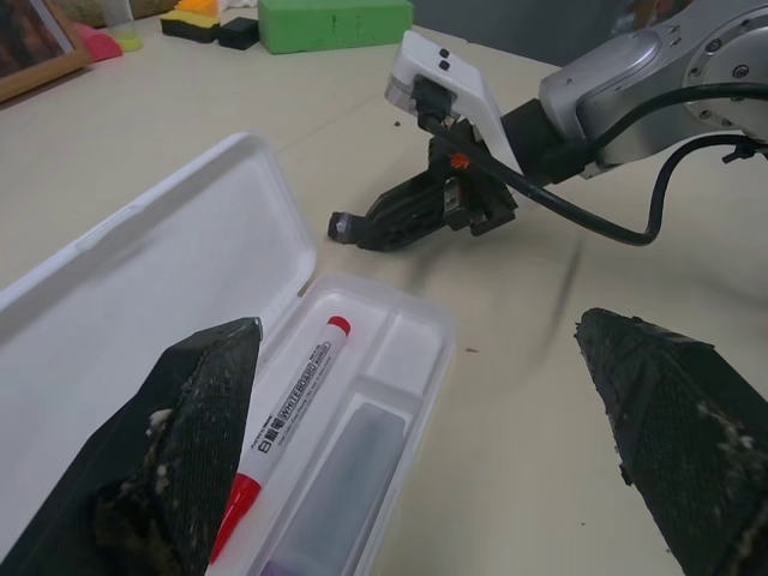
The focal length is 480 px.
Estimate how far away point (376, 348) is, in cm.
26.3
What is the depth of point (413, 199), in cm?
28.5
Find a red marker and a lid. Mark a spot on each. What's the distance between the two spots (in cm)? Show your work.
Red marker: at (257, 467), depth: about 20.0 cm
Lid: at (211, 249), depth: about 22.2 cm
Difference across the image: about 9.8 cm
Depth difference = 22.2 - 20.0 = 2.2 cm
Total distance = sqrt(difference across the image^2 + depth difference^2) = sqrt(9.8^2 + 2.2^2) = 10.0 cm
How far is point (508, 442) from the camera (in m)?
0.232
